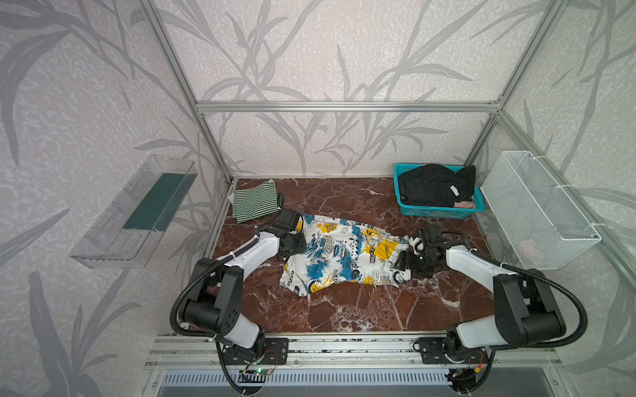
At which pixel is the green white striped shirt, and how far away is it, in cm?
(249, 203), 110.3 cm
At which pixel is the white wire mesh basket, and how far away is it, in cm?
(547, 229), 63.5 cm
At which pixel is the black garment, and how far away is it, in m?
(435, 185), 1.066 m
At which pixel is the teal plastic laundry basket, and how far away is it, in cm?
(463, 209), 103.0 cm
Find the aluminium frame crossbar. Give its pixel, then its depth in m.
(202, 106), 0.957 m
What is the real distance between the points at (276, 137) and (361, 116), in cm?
39.1
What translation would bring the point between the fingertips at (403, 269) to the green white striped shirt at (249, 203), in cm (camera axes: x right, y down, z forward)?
-64.1, -24.1, 19.3
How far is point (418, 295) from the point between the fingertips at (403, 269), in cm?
10.1
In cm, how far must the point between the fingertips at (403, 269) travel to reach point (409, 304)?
12.1
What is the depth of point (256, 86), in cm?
92.5
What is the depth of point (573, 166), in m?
0.70
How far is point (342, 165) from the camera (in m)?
1.23
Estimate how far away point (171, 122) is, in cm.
86.0
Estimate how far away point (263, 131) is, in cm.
107.4
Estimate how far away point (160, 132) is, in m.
0.80
